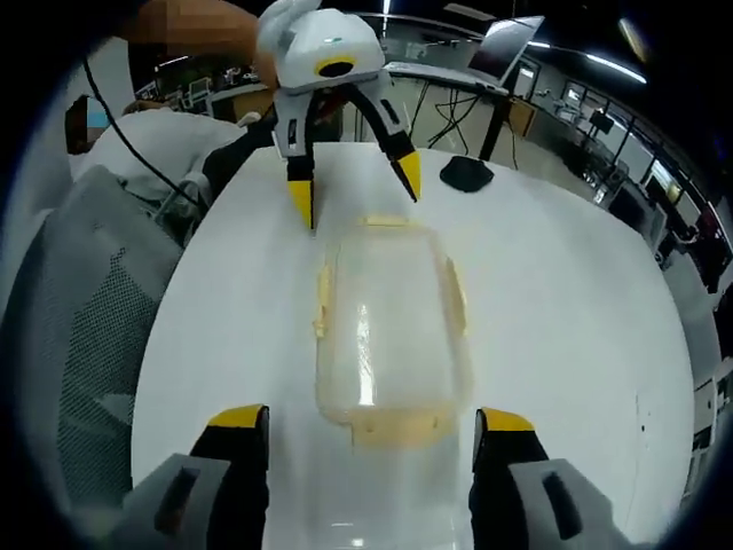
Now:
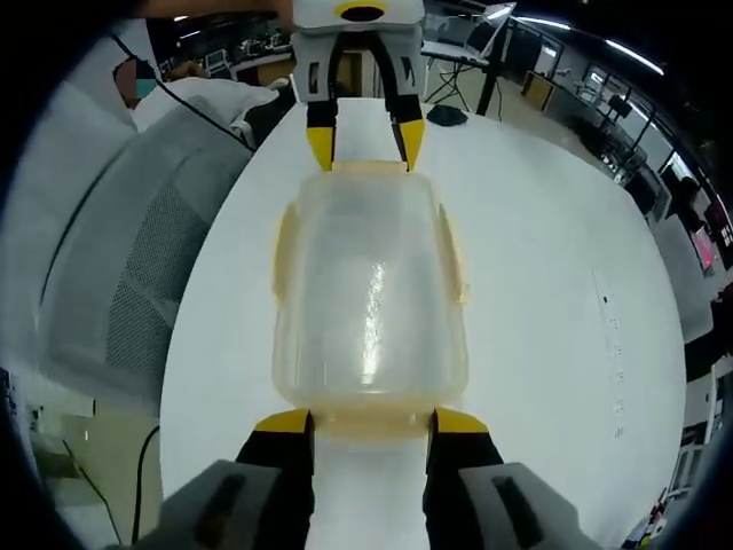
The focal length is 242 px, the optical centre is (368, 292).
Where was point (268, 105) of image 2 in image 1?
[231, 148]
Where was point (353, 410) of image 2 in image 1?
moved
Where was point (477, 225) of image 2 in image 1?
[533, 411]
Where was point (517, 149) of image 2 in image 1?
[555, 221]
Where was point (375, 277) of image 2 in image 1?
out of view
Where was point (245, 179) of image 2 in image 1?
[163, 320]
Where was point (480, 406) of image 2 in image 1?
out of view
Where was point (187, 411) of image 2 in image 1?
out of view
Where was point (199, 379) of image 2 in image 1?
out of view
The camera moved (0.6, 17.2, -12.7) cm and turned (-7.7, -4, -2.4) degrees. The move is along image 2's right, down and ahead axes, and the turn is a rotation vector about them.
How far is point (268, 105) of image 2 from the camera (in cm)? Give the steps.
Same point in image 1: (231, 148)
Lens distortion: too large to triangulate
Depth by eye ≈ 59.5 cm
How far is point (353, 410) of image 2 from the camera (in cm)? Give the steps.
Same point in image 1: it moved, so can't triangulate
Depth by eye ≈ 11.0 cm
